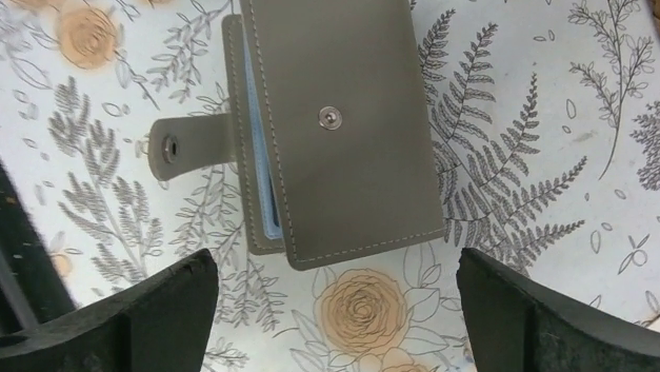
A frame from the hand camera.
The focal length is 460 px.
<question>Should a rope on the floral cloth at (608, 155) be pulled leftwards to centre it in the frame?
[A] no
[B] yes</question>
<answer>B</answer>
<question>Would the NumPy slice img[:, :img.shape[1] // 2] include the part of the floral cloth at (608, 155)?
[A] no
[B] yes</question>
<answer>A</answer>
